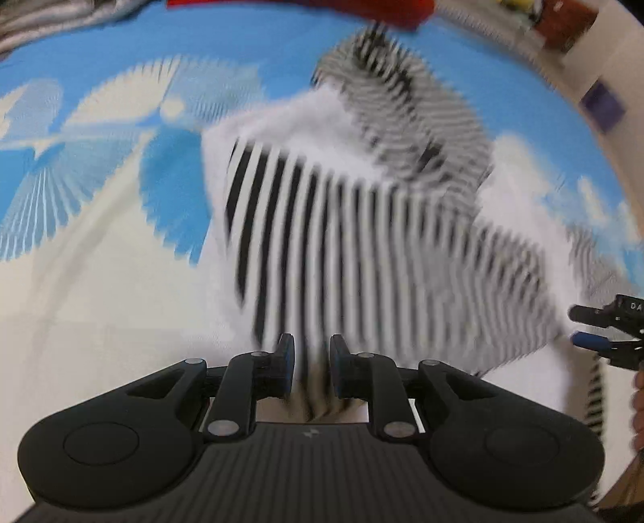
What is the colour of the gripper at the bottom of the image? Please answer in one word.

Black

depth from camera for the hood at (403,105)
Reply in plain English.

The depth of the hood at (403,105) is 32.9 cm.

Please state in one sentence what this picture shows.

The picture shows a black gripper positioned over a black-and-white striped garment lying on a patterned cloth.

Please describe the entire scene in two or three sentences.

A striped black-and-white garment with white sections lies on a blue and cream patterned cloth. A black two-jawed gripper extends into view from the bottom edge, and part of another dark gripping device with a hand beside it is visible at the right. Some folded fabric and a red item appear along the top edge.

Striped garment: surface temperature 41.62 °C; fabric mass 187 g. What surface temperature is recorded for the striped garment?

The recorded surface temperature of the striped garment is 41.62 °C.

